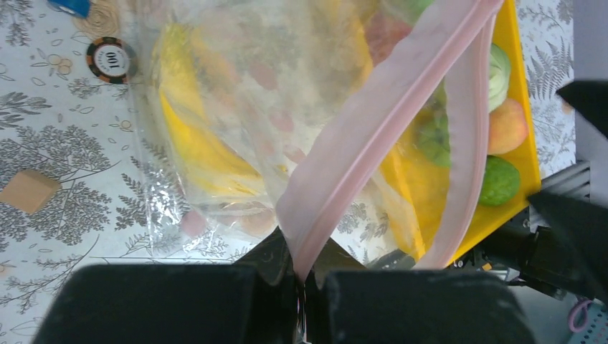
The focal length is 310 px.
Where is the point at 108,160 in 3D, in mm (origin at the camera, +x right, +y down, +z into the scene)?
(-181, -13, 281)

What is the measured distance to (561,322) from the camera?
0.642 m

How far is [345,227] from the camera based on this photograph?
1.301ft

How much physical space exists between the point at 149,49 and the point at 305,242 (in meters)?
0.278

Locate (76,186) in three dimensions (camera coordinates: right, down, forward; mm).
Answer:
(-205, 10, 273)

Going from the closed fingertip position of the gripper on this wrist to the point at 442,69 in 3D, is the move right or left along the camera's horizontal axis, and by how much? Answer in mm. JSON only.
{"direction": "right", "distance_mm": 41}

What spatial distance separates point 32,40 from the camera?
0.817ft

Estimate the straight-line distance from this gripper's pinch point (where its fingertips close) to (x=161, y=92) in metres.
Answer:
0.211

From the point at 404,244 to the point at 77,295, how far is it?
1.429 feet

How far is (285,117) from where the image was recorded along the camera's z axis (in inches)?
13.73

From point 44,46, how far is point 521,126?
527 mm

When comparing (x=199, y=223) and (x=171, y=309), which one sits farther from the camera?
(x=199, y=223)

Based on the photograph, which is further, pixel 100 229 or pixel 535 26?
pixel 535 26

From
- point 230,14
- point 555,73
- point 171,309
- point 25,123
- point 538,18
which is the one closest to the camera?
point 171,309

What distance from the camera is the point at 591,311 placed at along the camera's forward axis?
67.7cm

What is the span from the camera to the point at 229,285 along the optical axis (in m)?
0.033

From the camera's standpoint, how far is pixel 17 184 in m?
0.237

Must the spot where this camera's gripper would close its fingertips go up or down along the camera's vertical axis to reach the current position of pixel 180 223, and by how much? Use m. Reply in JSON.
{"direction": "down", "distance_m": 0.030}

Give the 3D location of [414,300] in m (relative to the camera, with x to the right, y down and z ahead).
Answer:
(0.011, 0.013, 0.032)

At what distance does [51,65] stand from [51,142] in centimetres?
6.5

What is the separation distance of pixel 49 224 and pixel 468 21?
13.31 inches

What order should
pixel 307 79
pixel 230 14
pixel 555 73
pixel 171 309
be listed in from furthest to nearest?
pixel 555 73 > pixel 307 79 > pixel 230 14 > pixel 171 309

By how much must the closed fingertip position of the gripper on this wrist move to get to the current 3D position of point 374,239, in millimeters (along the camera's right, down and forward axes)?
(96, 69, 269)

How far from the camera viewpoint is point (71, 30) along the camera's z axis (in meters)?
0.258

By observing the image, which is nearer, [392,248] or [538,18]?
[392,248]

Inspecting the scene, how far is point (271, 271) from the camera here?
74mm

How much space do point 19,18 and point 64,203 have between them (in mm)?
153
